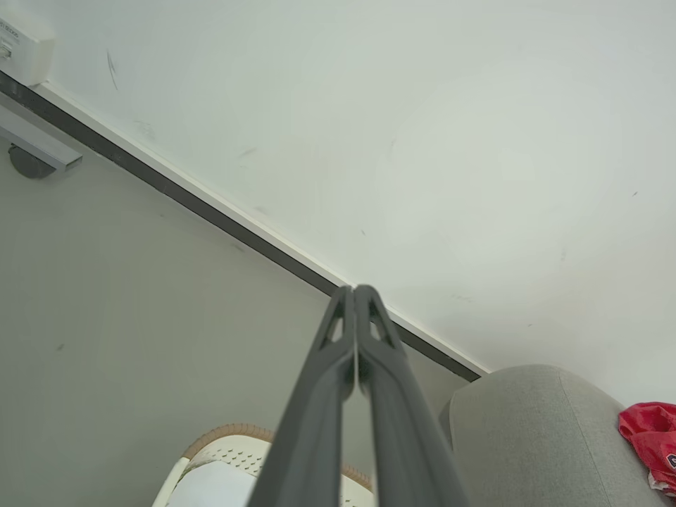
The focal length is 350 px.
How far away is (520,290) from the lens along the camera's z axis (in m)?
0.775

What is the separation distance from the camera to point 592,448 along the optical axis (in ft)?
1.523

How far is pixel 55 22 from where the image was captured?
0.572 meters

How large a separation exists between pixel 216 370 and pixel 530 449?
51.4cm

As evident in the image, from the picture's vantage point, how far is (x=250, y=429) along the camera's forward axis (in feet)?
1.235

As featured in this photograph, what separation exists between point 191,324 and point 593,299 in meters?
0.858

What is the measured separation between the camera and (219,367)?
0.572 metres

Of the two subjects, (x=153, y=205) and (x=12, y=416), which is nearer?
(x=12, y=416)

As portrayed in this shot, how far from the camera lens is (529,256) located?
2.363ft

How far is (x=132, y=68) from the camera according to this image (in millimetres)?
604

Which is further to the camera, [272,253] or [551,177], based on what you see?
[272,253]

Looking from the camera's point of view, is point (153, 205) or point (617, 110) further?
point (153, 205)

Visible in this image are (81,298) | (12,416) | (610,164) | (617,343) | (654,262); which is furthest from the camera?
(617,343)

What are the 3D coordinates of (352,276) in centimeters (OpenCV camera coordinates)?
(3.5, 5.4, 81.2)

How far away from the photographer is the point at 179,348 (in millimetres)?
554

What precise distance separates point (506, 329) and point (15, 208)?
102.0 centimetres

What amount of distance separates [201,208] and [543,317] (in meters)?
0.834

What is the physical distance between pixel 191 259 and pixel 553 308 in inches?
32.13

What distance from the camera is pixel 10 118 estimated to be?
0.534 m

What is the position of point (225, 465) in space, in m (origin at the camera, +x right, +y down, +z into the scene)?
(-0.134, 0.253, 0.396)

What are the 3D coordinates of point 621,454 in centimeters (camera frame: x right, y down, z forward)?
(42.0, 29.8, 46.6)

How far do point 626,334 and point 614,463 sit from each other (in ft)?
1.615

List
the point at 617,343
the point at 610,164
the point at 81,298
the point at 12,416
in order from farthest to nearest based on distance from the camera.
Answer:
the point at 617,343 → the point at 610,164 → the point at 81,298 → the point at 12,416
